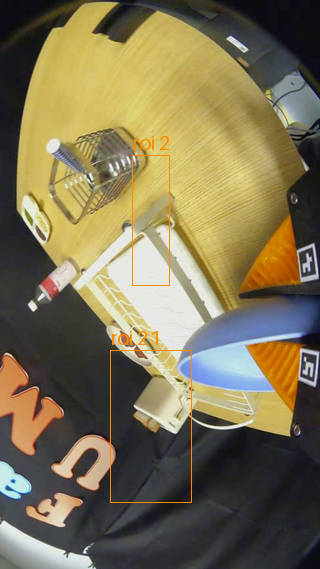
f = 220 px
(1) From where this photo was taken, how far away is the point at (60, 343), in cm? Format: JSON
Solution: {"estimate_cm": 70.8}
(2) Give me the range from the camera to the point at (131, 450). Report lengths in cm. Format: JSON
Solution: {"estimate_cm": 81.8}
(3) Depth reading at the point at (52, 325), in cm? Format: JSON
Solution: {"estimate_cm": 69.9}
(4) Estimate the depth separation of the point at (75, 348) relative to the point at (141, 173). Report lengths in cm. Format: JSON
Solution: {"estimate_cm": 45.0}
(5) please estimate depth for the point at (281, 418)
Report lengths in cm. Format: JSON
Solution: {"estimate_cm": 44.7}
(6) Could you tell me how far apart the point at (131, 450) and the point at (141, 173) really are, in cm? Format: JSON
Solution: {"estimate_cm": 108.2}
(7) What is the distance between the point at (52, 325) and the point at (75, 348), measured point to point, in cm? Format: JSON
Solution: {"estimate_cm": 13.2}
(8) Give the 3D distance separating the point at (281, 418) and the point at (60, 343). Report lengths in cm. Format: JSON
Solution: {"estimate_cm": 88.1}
